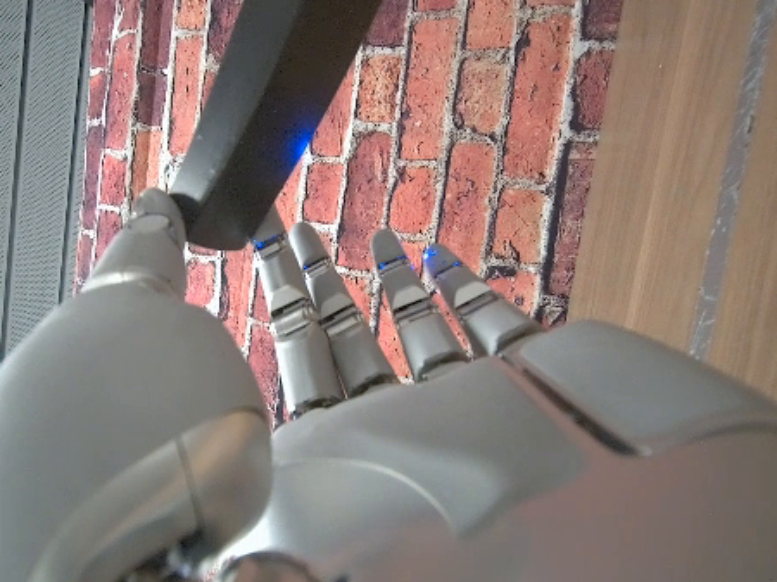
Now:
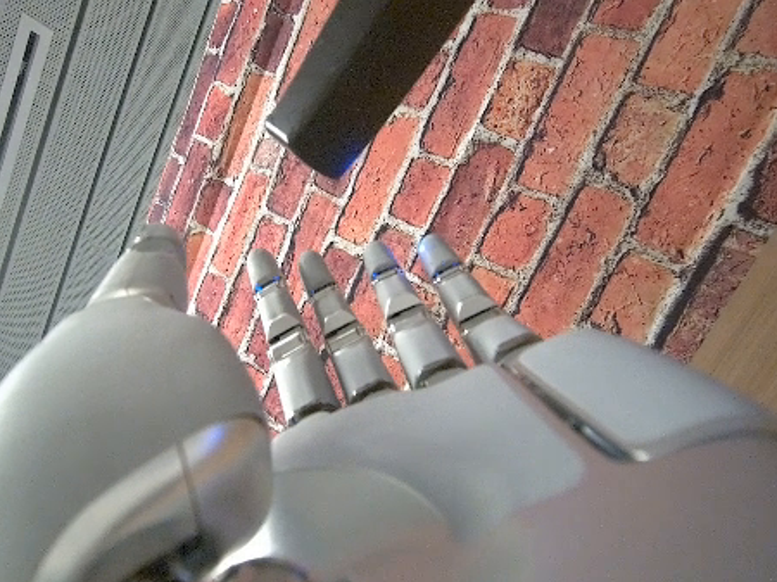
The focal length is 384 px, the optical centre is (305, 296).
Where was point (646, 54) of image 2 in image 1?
[466, 25]
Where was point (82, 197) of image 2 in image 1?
out of view
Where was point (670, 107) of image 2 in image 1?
[497, 62]
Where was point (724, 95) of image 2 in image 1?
[531, 42]
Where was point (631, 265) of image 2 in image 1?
[508, 197]
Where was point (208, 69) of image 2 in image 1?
[94, 141]
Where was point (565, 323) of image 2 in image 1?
[474, 263]
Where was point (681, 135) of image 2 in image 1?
[511, 82]
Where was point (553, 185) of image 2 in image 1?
[429, 151]
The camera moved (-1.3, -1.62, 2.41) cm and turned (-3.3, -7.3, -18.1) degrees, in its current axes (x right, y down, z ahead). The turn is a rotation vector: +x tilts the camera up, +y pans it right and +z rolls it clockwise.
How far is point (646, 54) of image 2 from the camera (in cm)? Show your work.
In image 1: (466, 25)
Lens distortion: small, but non-square pixels can throw off triangulation
Depth by eye ~ 43.9 cm
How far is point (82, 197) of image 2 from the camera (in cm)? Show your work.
In image 1: out of view, so can't triangulate
Depth by eye ~ 133.3 cm
